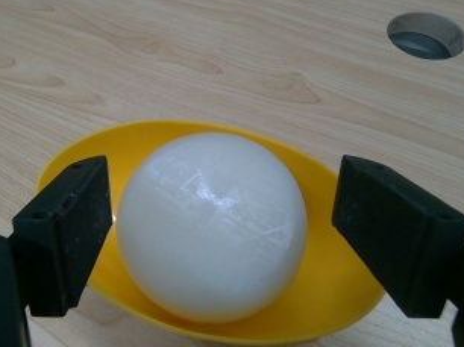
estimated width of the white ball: 2.4 inches
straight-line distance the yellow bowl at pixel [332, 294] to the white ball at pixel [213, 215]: 1.7 inches
